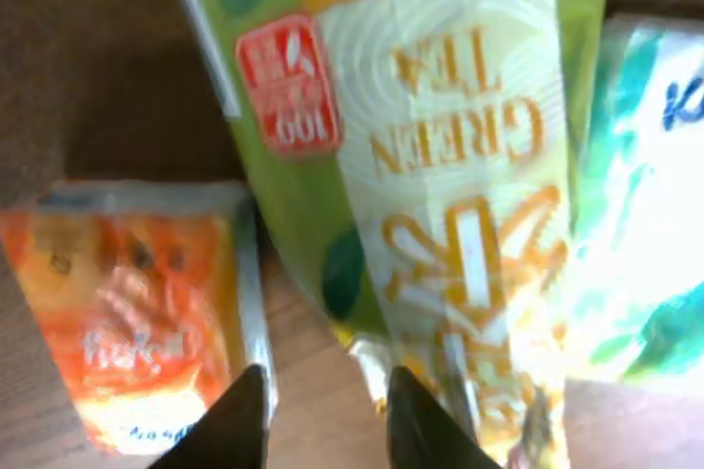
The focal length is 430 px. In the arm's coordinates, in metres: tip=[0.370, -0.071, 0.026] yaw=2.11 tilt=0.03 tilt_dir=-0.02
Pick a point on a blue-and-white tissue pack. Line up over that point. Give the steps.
Blue-and-white tissue pack: pixel (679, 180)
Where the gripper would land: (328, 290)
Gap right in the picture: about 0.067 m
Gap up in the picture: about 0.046 m
Picture right, in the arm's axes = (cos(yaw), sin(yaw)) = (cos(2.11), sin(2.11)) = (-0.513, 0.858)
Picture up, in the arm's axes = (-sin(yaw), cos(yaw)) = (-0.858, -0.513)
Move = gap right * picture right + gap up * picture up = 0.067 * (-0.513, 0.858) + 0.046 * (-0.858, -0.513) = (-0.074, 0.034) m
New position = tip + move = (0.370, -0.071) + (-0.074, 0.034) = (0.296, -0.037) m
Length of the move = sqrt((-0.074)^2 + 0.034^2) = 0.081 m
Lined up already (within 0.02 m)? 0.081 >= 0.02, so no
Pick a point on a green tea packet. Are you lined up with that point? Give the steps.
Green tea packet: pixel (461, 193)
Where the gripper would land: (328, 290)
Gap right in the picture: about 0.022 m
Gap up in the picture: about 0.049 m
Picture right, in the arm's axes = (cos(yaw), sin(yaw)) = (cos(2.11), sin(2.11)) = (-0.513, 0.858)
Picture up, in the arm's axes = (-sin(yaw), cos(yaw)) = (-0.858, -0.513)
Move = gap right * picture right + gap up * picture up = 0.022 * (-0.513, 0.858) + 0.049 * (-0.858, -0.513) = (-0.053, -0.006) m
New position = tip + move = (0.370, -0.071) + (-0.053, -0.006) = (0.317, -0.077) m
Length of the move = sqrt((-0.053)^2 + (-0.006)^2) = 0.053 m
Lined up (within 0.02 m)? 0.053 >= 0.02, so no
